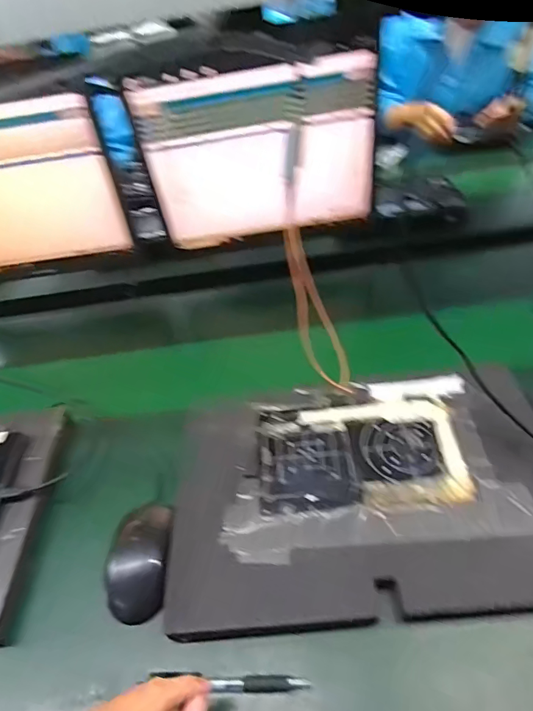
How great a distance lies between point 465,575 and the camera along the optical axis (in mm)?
388

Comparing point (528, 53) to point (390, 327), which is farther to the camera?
point (528, 53)

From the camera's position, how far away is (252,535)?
1.402 feet

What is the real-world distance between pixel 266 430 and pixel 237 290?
1.179 feet

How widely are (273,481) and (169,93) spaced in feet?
1.714

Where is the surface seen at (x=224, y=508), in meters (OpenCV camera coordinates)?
(-0.042, 0.153, 0.448)

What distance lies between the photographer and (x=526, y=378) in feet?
1.698

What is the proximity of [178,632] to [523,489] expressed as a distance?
338mm

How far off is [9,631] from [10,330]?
0.562 m

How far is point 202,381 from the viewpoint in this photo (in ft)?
2.514

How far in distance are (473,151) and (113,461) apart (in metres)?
1.078

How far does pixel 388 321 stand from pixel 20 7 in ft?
2.092

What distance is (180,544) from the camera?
1.402 ft

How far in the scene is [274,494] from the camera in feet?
1.495

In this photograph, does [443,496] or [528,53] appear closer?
[443,496]

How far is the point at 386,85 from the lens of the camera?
3.833 feet

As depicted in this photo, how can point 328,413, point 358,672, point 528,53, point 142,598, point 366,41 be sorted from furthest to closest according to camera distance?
point 528,53 > point 366,41 > point 328,413 > point 142,598 > point 358,672

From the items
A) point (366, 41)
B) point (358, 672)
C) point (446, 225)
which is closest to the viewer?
point (358, 672)

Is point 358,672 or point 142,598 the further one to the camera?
point 142,598

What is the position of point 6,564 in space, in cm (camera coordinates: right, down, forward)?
(-25.5, 20.5, 44.0)

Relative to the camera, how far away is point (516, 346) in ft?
1.734

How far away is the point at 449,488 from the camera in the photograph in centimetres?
43.6

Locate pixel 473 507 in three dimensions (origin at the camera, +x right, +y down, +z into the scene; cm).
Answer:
(19.2, 14.1, 41.7)
